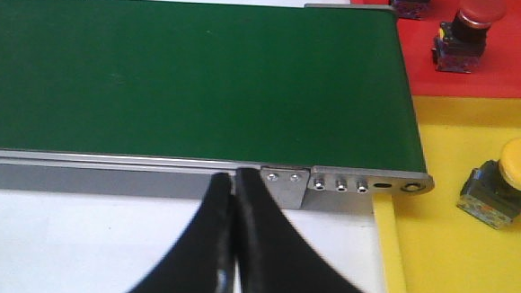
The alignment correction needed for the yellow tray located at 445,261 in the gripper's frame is fifteen centimetres to the right and sixteen centimetres down.
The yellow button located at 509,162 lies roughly twenty-five centimetres from the fingertips.
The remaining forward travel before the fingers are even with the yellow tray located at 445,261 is sixteen centimetres.
